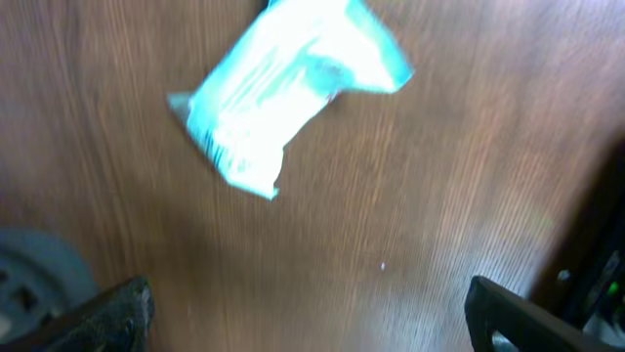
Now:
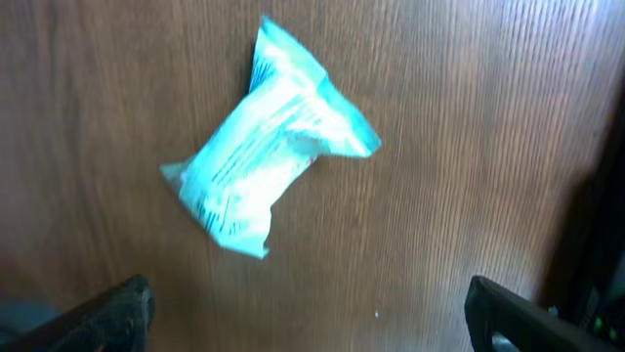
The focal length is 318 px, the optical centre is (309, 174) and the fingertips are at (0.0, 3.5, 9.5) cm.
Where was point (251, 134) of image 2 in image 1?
[268, 57]
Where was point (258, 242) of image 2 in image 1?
[267, 182]
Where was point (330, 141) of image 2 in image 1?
[354, 72]
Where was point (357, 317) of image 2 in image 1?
[363, 267]
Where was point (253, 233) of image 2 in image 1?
[263, 173]
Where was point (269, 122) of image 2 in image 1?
[288, 43]
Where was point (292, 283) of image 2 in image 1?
[299, 228]
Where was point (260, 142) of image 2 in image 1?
[277, 67]
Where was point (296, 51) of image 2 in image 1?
out of view
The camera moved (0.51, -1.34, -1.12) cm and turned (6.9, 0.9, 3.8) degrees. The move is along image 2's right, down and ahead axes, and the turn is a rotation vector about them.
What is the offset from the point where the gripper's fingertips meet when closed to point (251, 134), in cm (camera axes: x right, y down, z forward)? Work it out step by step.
Match in image 1: (268, 57)
Lens distortion: small
With the camera's turn undone = (268, 57) rotated by (-6.9, -0.9, -3.8) degrees = (258, 102)
Parallax in y = 102 - 134 = -32 px
Pixels from centre = 102 - 174 = -72 px
Depth = (focal length * move down - pixels from centre * move ahead) / parallax = (318 * (-1.34) - (-72) * (-1.12)) / (-32) = (-426.12 - 80.64) / (-32) = -506.76 / (-32) = 15.8 cm
Right of the camera = (x - centre x) * depth / focal length = (251 - 309) * 15.8 / 318 = -2.9 cm
Down from the camera = (y - centre y) * depth / focal length = (134 - 174) * 15.8 / 318 = -2.0 cm
Offset = (right, down, depth) - fingertips = (-2.9, -2.0, 15.8) - (0.0, 3.5, 9.5) = (-2.9, -5.5, 6.3) cm
Would the fingertips close on that exact spot? no
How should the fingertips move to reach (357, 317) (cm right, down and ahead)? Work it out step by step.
Match in image 1: (363, 267)
Lens distortion: small, but the parallax is too slight for a reliable depth
Depth: about 23.4 cm
Right of the camera = (x - centre x) * depth / focal length = (357 - 309) * 23.4 / 318 = 3.5 cm
Down from the camera = (y - centre y) * depth / focal length = (317 - 174) * 23.4 / 318 = 10.5 cm
Offset = (right, down, depth) - fingertips = (3.5, 10.5, 23.4) - (0.0, 3.5, 9.5) = (3.5, 7.0, 13.9) cm
Would the fingertips close on that exact spot? no
